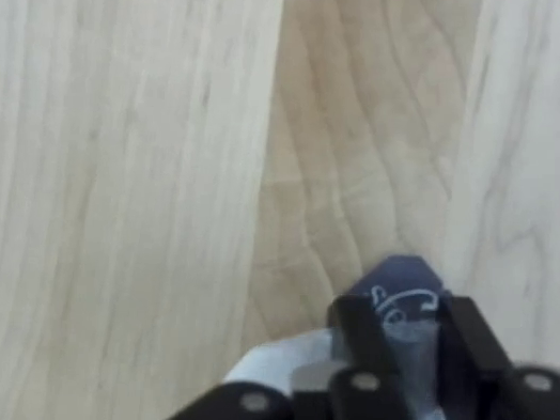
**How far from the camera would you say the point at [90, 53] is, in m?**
0.167

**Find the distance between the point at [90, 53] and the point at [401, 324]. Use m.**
0.088

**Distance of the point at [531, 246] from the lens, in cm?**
18.0

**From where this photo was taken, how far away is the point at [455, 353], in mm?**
149

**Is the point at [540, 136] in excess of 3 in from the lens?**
Yes

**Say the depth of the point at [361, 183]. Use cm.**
17.5

